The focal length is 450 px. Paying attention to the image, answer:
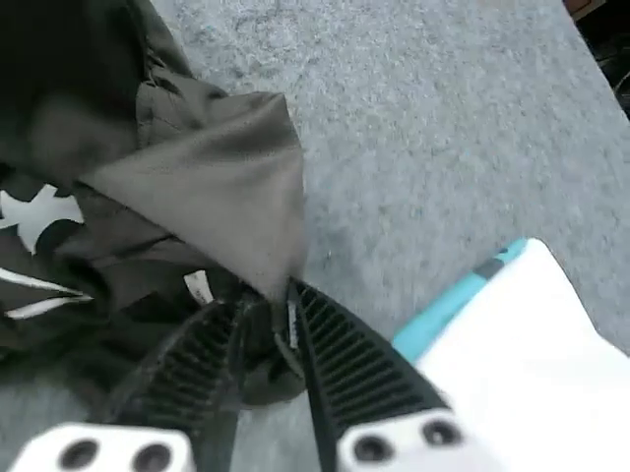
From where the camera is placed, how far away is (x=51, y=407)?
0.218 meters

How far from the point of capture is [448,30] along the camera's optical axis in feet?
1.123

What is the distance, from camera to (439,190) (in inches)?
12.53

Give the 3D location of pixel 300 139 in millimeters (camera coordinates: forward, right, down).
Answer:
(287, -6, -59)

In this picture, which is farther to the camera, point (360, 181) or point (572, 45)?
point (572, 45)

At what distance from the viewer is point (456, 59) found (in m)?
0.341

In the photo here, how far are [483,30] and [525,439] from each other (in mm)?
296

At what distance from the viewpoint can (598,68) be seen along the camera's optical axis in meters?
0.398

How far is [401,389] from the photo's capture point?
9.1 centimetres

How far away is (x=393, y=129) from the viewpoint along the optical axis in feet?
1.025

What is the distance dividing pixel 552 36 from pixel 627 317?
24.3cm

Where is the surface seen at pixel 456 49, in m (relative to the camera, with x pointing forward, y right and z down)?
(0.342, 0.112, -0.138)

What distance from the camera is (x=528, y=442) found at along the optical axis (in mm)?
269

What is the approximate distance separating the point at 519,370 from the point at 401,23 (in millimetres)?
251

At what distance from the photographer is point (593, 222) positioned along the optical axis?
366 millimetres

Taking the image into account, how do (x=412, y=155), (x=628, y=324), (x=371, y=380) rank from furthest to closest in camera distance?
(x=628, y=324)
(x=412, y=155)
(x=371, y=380)

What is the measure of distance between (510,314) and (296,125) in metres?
0.181

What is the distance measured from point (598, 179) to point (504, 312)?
17.8 cm

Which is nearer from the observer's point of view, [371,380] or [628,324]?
[371,380]

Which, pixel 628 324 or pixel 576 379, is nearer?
pixel 576 379

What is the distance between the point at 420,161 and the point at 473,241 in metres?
0.069

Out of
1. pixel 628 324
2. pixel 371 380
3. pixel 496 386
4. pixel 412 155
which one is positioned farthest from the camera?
pixel 628 324

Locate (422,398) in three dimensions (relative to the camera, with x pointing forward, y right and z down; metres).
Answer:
(0.088, 0.022, 0.033)
